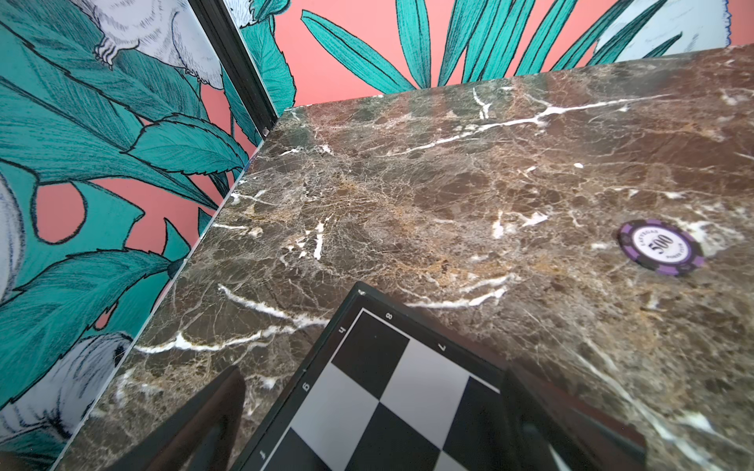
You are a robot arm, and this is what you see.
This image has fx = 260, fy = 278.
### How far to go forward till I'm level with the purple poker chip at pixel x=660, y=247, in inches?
Roughly 3.3 in.

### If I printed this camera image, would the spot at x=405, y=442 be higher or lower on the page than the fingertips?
In the camera image, the spot at x=405, y=442 appears lower than the fingertips.

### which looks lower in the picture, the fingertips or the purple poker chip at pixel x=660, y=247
In the picture, the fingertips appear lower than the purple poker chip at pixel x=660, y=247.

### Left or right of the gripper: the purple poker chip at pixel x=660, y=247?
For the purple poker chip at pixel x=660, y=247, it's right.

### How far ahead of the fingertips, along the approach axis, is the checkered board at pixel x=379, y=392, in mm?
It's 19 mm.

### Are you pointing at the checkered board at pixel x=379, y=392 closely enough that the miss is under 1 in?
Nope.

